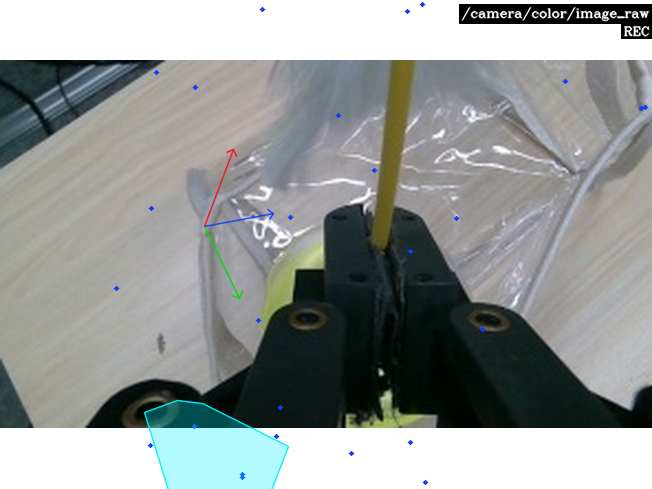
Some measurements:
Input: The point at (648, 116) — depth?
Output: 18.2 centimetres
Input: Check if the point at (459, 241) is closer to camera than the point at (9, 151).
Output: yes
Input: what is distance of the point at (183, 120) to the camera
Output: 42.4 centimetres
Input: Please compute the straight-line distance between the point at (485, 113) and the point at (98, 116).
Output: 34.5 centimetres
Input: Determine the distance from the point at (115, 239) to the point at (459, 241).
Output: 28.2 centimetres
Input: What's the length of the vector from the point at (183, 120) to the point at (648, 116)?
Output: 35.6 centimetres
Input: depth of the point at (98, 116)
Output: 43.2 centimetres
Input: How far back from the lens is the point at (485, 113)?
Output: 39.8 centimetres
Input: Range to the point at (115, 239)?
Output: 40.1 centimetres
